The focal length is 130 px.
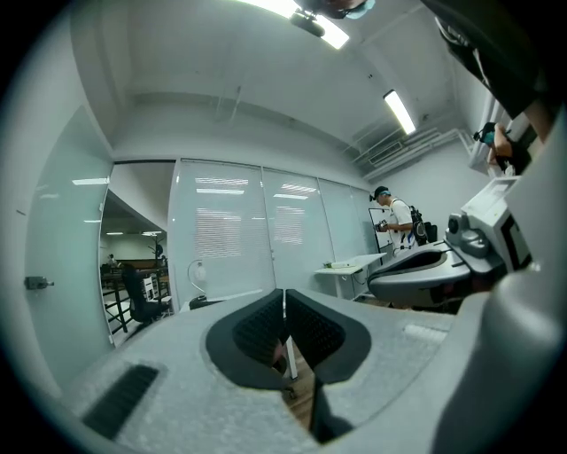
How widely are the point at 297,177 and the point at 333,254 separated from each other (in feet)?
4.43

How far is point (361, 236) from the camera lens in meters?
2.51

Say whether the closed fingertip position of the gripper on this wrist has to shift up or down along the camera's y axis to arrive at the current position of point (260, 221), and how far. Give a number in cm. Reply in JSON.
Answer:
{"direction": "up", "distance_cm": 9.9}

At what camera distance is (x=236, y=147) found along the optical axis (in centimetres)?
163.7

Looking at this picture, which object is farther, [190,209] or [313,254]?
[313,254]

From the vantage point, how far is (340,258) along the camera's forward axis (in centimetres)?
208.8

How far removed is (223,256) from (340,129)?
2994 millimetres

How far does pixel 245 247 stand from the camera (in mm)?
1443

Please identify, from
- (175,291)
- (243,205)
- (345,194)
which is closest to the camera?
(175,291)

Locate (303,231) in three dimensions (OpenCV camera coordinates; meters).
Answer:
(0.275, 0.096, 1.849)

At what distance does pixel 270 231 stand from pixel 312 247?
0.66 m

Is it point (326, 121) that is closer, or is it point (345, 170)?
point (326, 121)

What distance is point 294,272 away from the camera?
1.65 m

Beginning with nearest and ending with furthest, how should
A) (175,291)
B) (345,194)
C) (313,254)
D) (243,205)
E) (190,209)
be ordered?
(175,291) → (190,209) → (243,205) → (313,254) → (345,194)

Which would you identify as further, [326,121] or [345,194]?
[345,194]

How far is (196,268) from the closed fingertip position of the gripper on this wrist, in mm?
1406

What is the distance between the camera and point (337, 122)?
6.757 feet

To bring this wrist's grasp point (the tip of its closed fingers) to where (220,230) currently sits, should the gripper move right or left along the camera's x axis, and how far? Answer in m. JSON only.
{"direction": "left", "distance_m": 0.689}

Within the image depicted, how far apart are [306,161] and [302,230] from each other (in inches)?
49.21

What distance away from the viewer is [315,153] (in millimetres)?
2396

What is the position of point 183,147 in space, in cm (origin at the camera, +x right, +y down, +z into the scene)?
(-123.9, -96.2, 129.7)

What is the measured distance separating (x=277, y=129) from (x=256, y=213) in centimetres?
162.8

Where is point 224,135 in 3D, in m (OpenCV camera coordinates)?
(-0.832, -1.266, 1.590)

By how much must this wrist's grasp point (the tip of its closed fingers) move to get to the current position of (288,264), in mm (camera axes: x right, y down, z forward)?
(50, 444, 1522)

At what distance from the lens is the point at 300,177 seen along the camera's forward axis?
2.08 meters

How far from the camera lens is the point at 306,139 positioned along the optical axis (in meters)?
2.38

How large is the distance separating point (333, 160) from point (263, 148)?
160.1 centimetres
